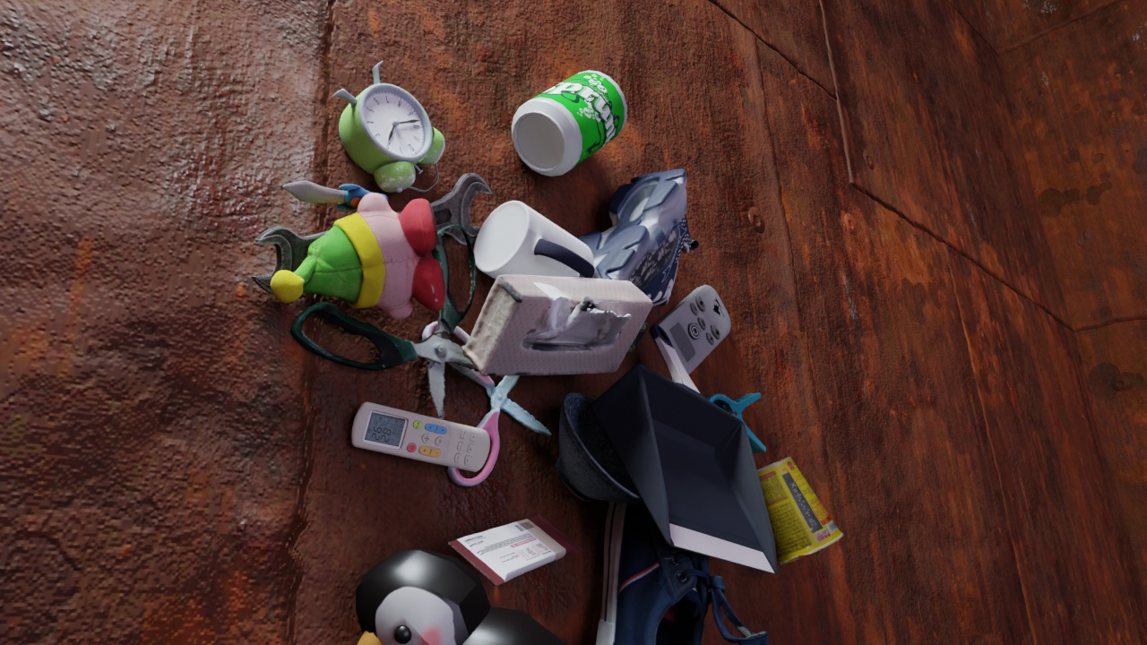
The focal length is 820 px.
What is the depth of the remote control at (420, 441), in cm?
70.9
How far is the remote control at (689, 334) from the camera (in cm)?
105.3
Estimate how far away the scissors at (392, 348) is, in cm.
74.8
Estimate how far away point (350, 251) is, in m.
0.62
